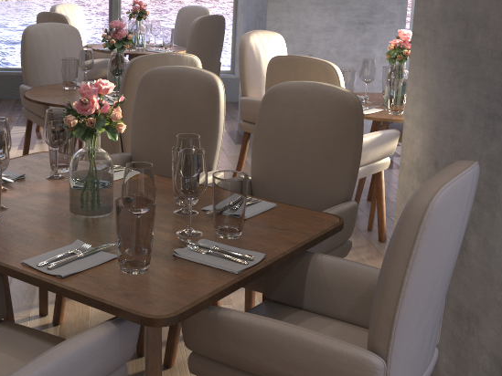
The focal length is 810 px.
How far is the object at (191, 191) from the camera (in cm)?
228.1
